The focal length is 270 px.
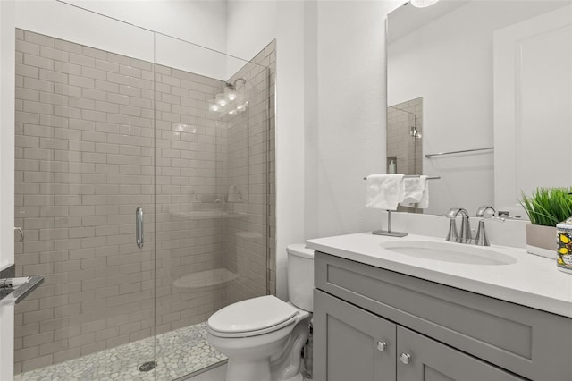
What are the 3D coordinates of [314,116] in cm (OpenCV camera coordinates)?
(20, -52, 193)

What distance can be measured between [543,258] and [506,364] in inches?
18.1

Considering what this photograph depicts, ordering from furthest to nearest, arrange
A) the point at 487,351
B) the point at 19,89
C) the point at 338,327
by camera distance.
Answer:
the point at 19,89 → the point at 338,327 → the point at 487,351

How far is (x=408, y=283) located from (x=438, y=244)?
451 millimetres

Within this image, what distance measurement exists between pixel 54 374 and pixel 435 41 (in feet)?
9.10

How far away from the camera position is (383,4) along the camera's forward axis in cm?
167

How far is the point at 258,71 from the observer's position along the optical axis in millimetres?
2121

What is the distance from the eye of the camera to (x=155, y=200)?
1.88m

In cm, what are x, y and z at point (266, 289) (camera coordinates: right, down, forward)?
(-14, 73, 204)

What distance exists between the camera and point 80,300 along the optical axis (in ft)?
5.52

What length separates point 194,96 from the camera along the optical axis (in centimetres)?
205

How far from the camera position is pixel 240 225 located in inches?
83.6

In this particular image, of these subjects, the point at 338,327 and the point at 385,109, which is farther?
the point at 385,109

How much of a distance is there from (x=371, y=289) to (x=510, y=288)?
0.42 m

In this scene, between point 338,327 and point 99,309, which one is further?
point 99,309

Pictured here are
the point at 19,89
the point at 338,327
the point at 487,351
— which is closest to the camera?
the point at 487,351

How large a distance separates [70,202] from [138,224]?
15.3 inches

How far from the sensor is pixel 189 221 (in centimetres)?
202

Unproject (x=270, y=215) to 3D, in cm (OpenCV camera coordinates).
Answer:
(-12, 19, 204)

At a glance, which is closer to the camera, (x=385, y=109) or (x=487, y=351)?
(x=487, y=351)

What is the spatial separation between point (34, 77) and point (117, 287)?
1.34m

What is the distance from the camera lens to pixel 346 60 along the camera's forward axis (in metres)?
1.81

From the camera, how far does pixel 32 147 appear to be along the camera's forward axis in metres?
1.54
